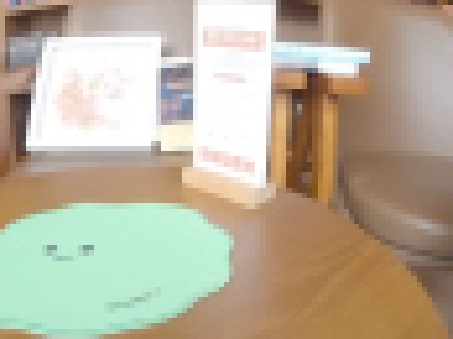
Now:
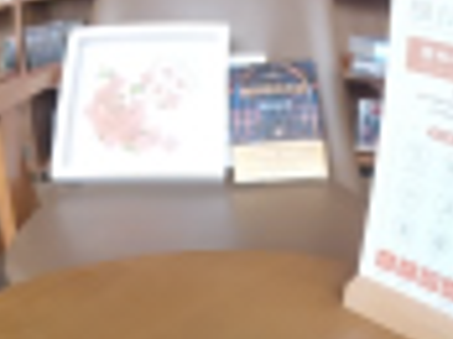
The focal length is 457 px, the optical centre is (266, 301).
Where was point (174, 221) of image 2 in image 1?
[109, 173]
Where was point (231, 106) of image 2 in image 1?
[161, 97]
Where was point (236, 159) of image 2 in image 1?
[163, 135]
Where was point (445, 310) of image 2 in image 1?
[235, 176]
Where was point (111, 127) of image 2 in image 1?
[72, 112]
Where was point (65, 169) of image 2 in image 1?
[37, 141]
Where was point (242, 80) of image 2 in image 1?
[170, 77]
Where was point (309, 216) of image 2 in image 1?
hidden
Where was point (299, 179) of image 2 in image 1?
hidden
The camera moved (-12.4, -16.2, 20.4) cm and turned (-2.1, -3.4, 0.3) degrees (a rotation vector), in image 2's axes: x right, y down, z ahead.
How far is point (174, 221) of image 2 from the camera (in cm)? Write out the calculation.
Same point in image 1: (109, 173)
Lens distortion: too large to triangulate
Estimated depth ~ 60.9 cm
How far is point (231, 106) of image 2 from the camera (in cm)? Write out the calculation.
Same point in image 1: (161, 97)
Lens distortion: too large to triangulate
Estimated depth ~ 72.7 cm
